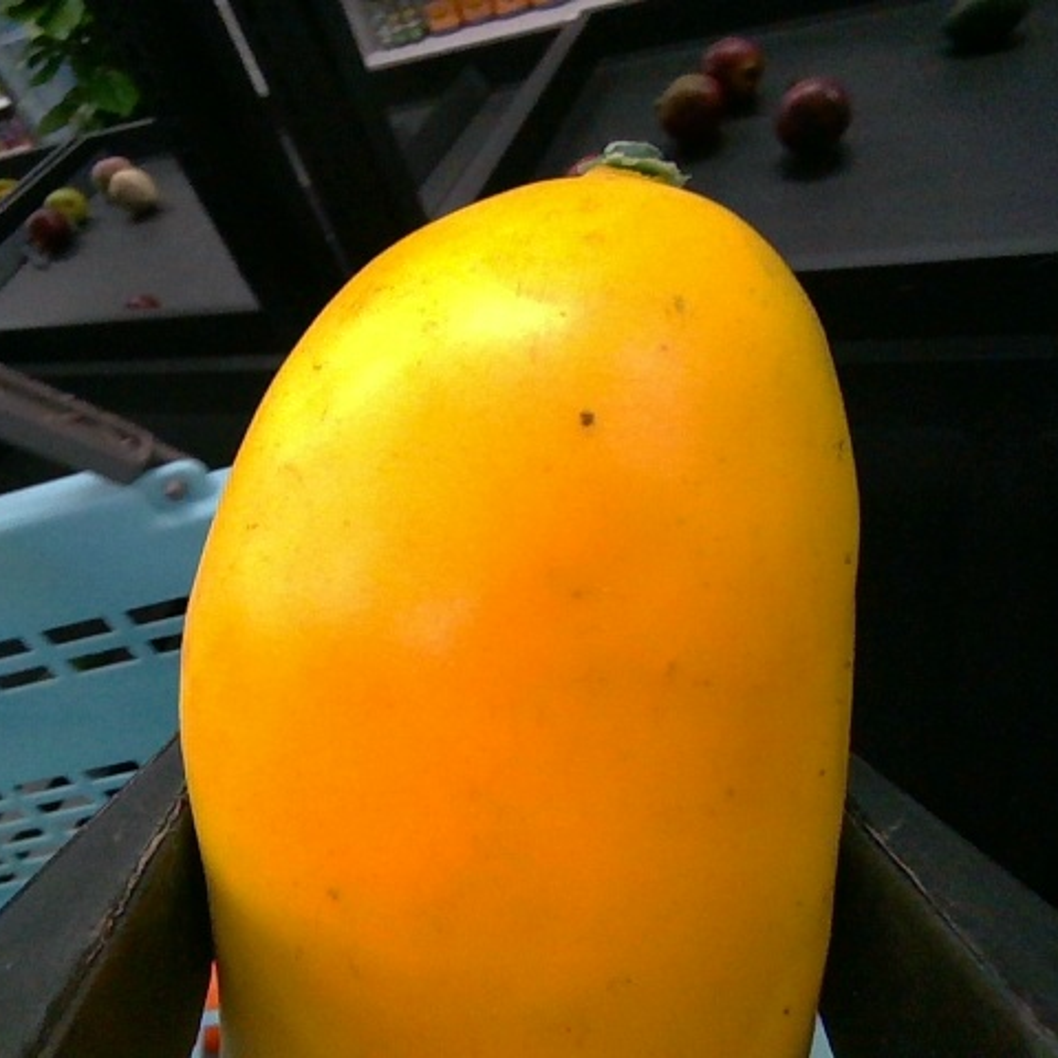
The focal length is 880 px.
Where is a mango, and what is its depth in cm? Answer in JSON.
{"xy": [532, 640], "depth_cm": 6.4}
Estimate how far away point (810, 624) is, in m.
0.069
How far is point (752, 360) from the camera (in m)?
0.070
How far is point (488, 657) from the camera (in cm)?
6.4
